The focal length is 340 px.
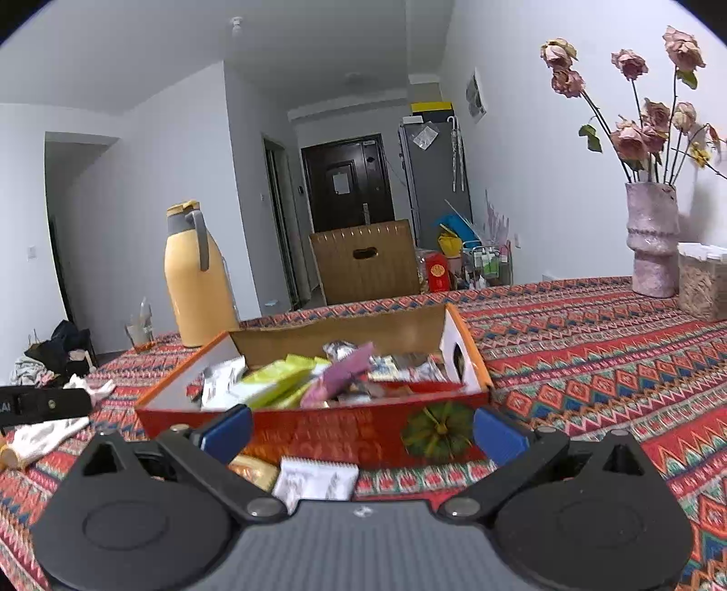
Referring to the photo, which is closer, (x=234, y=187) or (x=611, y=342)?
(x=611, y=342)

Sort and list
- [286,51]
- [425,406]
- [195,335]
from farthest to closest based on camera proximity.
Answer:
1. [286,51]
2. [195,335]
3. [425,406]

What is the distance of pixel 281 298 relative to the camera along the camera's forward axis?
11.258ft

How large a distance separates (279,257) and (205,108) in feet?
5.81

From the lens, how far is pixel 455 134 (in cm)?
266.9

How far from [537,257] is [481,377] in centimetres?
156.9

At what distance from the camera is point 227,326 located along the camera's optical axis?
0.70 metres

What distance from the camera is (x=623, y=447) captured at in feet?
0.22

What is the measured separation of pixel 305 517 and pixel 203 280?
681 mm

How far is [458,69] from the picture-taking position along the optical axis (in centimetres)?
207.6

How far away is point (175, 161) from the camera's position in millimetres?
2487

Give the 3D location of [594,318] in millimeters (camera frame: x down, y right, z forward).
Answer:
(-16, 386, 475)

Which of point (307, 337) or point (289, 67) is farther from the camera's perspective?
point (289, 67)

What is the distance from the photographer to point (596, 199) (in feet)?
2.88

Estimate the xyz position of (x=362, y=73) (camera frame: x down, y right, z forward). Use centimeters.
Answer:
(-302.4, -2.3, 318.7)

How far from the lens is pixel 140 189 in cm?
257.8

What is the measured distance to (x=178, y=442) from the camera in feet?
0.26

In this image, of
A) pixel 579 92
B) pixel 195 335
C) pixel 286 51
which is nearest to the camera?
pixel 579 92

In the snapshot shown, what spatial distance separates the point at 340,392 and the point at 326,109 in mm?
4780

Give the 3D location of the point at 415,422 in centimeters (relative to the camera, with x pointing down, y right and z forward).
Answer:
(6.8, 3.7, 23.6)

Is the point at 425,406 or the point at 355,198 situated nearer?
the point at 425,406

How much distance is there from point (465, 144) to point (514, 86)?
1371 mm

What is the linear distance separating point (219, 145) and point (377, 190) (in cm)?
262.8
